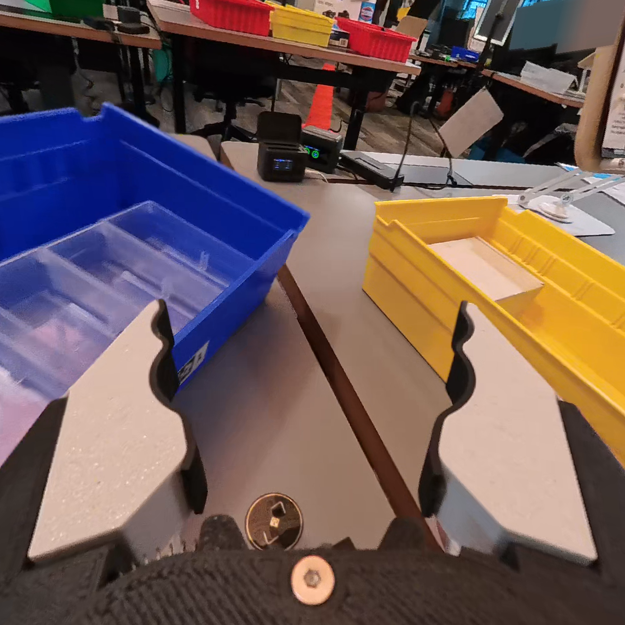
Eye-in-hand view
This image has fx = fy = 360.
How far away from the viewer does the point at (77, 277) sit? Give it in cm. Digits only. 28.0
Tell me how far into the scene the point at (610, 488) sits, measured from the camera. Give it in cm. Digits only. 6.4
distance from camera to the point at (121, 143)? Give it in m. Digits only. 0.353
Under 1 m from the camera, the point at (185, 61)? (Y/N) N
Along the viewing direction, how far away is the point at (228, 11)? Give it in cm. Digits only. 151.8
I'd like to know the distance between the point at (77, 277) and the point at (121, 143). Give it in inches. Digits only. 6.0
